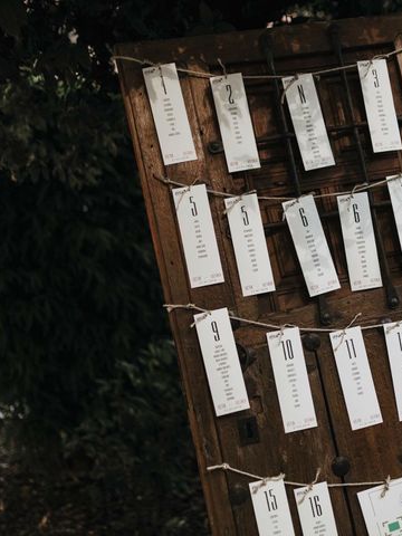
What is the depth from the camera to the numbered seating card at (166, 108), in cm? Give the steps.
Opposite edges: (158, 64), (181, 163)
Actual span parallel to the image plane ≈ 25.6 cm
Span in pixels = sqrt((181 - 158)^2 + (163 - 64)^2) = 102 px
Focal length ≈ 960 px
Distance from the camera = focal length * actual span / span in pixels = 960 * 25.6 / 102 = 240.9 cm
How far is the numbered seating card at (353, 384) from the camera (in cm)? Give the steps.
Opposite edges: (344, 329), (368, 427)
Actual span parallel to the image plane ≈ 26.4 cm
Span in pixels = sqrt((368 - 344)^2 + (427 - 329)^2) = 101 px
Distance from the camera = focal length * actual span / span in pixels = 960 * 26.4 / 101 = 250.9 cm
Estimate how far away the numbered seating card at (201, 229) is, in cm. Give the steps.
Opposite edges: (188, 186), (209, 285)
Actual span parallel to the image plane ≈ 25.7 cm
Span in pixels = sqrt((209 - 188)^2 + (285 - 186)^2) = 101 px
Distance from the camera = focal length * actual span / span in pixels = 960 * 25.7 / 101 = 244.3 cm
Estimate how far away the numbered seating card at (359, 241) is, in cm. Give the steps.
Opposite edges: (352, 195), (367, 290)
Actual span parallel to the image plane ≈ 25.5 cm
Span in pixels = sqrt((367 - 352)^2 + (290 - 195)^2) = 96 px
Distance from the camera = focal length * actual span / span in pixels = 960 * 25.5 / 96 = 255.0 cm
